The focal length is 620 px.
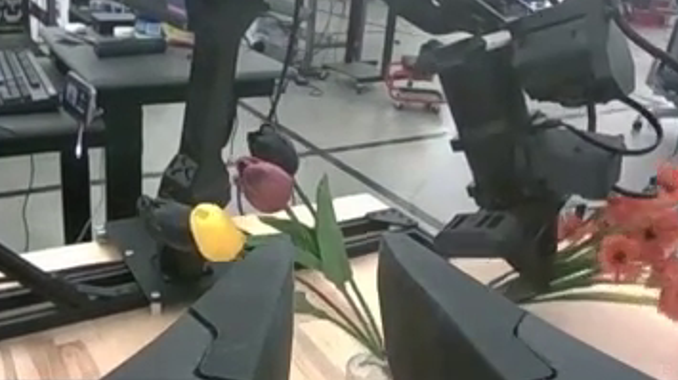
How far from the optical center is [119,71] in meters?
1.19

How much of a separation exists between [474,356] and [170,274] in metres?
0.74

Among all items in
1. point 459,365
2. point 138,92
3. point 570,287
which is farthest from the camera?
point 138,92

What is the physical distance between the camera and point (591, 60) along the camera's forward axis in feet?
1.40

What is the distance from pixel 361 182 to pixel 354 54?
214.0 cm

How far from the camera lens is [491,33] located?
462 millimetres

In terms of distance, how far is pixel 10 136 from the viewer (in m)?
1.05

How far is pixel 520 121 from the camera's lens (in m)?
0.48

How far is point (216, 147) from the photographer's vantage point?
2.264 feet

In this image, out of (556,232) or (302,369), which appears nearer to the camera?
(556,232)

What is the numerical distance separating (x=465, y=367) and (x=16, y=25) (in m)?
3.90

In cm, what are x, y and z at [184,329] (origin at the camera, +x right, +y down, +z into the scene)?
(-1.8, 1.6, 7.0)

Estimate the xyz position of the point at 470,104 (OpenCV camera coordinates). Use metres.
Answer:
(0.100, -0.067, 0.485)

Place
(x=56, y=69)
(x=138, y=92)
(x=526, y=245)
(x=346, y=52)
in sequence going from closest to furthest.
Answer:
(x=526, y=245) → (x=138, y=92) → (x=56, y=69) → (x=346, y=52)

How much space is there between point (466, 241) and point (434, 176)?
3.21m

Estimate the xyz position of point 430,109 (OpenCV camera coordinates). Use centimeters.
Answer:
(68.9, -62.1, 482.2)

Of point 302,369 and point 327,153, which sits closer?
point 302,369

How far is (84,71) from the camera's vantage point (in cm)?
116.0

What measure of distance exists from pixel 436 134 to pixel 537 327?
14.223 feet

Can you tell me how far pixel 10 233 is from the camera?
240.9cm

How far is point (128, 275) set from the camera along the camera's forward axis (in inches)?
30.62

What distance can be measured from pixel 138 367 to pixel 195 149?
0.64 metres

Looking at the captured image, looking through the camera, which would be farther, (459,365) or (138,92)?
(138,92)
